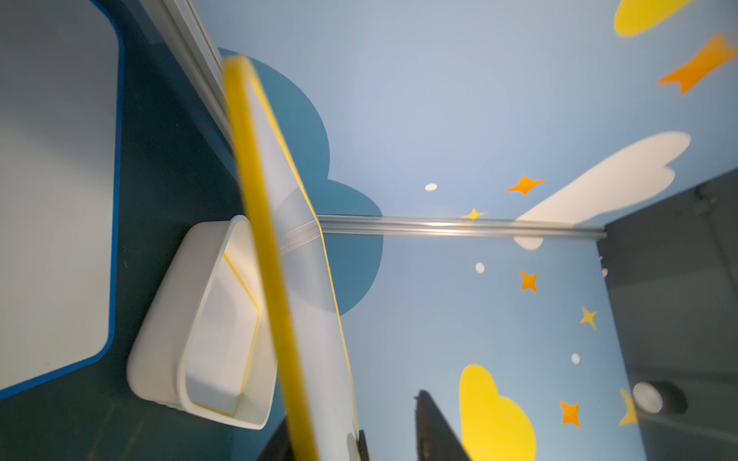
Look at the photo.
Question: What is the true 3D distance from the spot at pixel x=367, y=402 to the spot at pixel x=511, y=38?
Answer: 626 millimeters

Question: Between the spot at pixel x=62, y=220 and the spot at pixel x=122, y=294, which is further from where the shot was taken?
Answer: the spot at pixel x=122, y=294

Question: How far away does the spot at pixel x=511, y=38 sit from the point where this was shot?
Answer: 267 millimeters

